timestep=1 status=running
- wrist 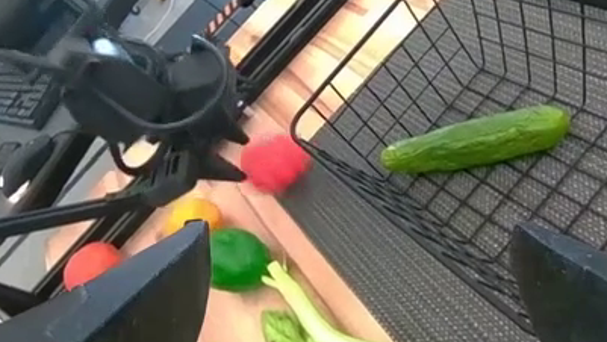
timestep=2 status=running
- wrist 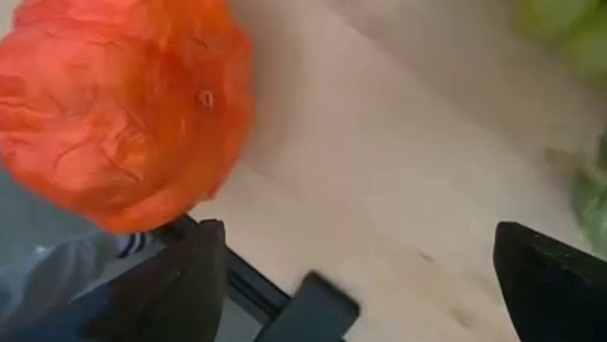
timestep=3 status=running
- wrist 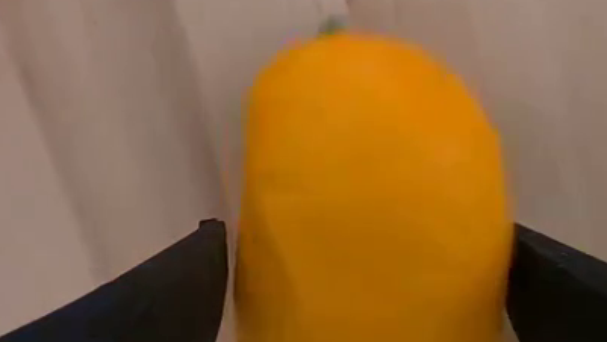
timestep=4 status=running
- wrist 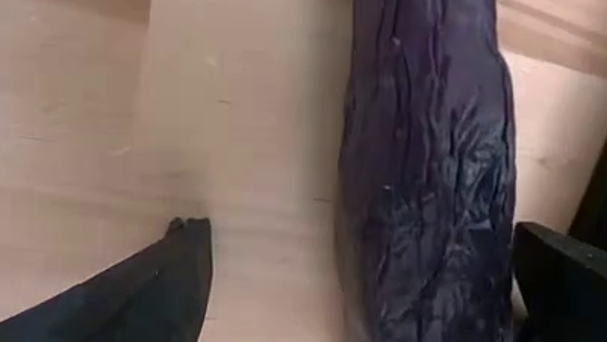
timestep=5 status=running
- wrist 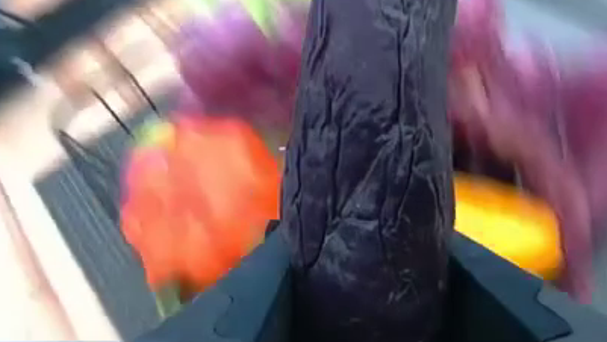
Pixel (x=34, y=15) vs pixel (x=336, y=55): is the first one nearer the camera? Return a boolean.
false
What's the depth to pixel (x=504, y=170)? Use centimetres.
22.2 cm
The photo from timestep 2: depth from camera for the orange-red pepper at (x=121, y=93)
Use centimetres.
12.2 cm
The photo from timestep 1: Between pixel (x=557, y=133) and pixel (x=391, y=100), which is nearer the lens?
pixel (x=557, y=133)
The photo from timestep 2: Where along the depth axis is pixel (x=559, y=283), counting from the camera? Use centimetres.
8.2 cm
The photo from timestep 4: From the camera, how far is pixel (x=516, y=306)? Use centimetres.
11.9 cm
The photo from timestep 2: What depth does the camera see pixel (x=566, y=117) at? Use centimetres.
15.2 cm
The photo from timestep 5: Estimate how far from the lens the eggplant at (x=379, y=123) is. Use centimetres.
7.7 cm
